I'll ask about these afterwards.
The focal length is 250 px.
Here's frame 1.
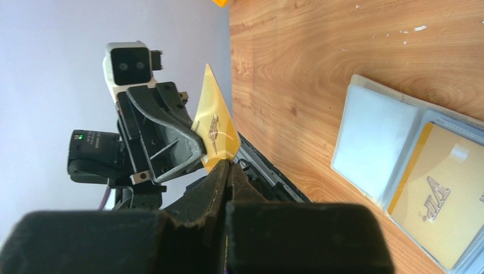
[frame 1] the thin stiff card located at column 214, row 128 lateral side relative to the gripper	left
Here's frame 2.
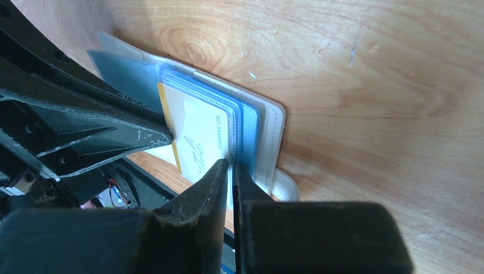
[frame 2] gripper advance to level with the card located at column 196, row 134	1.6 cm
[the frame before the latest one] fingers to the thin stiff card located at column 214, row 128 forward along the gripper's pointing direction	2.1 cm
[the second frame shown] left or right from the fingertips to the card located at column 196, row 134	left
